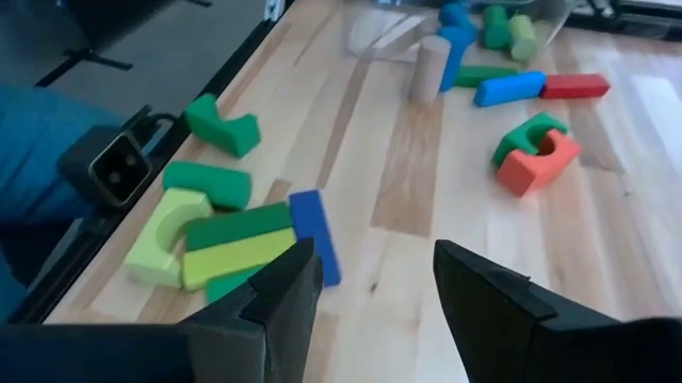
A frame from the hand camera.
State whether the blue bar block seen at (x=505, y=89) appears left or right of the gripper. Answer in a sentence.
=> With respect to the fingers, the blue bar block seen at (x=505, y=89) is located on the right.
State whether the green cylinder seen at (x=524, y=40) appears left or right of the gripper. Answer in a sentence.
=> With respect to the fingers, the green cylinder seen at (x=524, y=40) is located on the right.
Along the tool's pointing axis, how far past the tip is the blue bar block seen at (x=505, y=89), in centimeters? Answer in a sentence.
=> To be level with the blue bar block seen at (x=505, y=89), the gripper must still advance 27.8 cm.
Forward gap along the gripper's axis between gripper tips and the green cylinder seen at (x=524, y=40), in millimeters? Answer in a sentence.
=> Depth-wise, along the approach, the green cylinder seen at (x=524, y=40) lies in front of the fingers by 345 mm.
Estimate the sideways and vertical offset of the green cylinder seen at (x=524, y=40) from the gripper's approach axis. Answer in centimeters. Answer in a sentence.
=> Aligning the claw with the green cylinder seen at (x=524, y=40) in gripper coordinates takes 19.8 cm to the right and 8.3 cm up.
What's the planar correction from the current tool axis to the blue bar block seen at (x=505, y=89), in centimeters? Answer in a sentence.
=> In the gripper frame, pointing the fingers straight at the blue bar block seen at (x=505, y=89) calls for a shift of 15.5 cm to the right and 3.1 cm up.
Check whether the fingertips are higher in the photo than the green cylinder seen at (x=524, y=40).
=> No.
